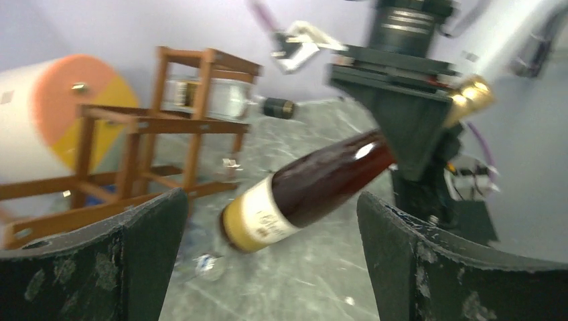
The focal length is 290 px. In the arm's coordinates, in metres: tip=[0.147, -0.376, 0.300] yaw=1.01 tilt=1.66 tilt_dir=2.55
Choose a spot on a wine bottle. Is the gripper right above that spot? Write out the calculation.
Wine bottle: pixel (312, 185)
Where the gripper would land: below the image
Offset right in the image ~ 0.010 m
Offset up in the image ~ 0.101 m
Image right, in the arm's axes = (cos(yaw), sin(yaw)) = (cos(1.01), sin(1.01)) = (0.532, 0.847)
Image up, in the arm's axes = (-sin(yaw), cos(yaw)) = (-0.847, 0.532)
Move = offset right * image right + offset up * image up = 0.010 * (0.532, 0.847) + 0.101 * (-0.847, 0.532) = (-0.080, 0.062) m
New position = tip + move = (0.147, -0.376) + (-0.080, 0.062) = (0.067, -0.314) m
Length of the move = sqrt((-0.080)**2 + 0.062**2) = 0.101 m
Lined up (within 0.02 m)? 0.101 >= 0.02, so no
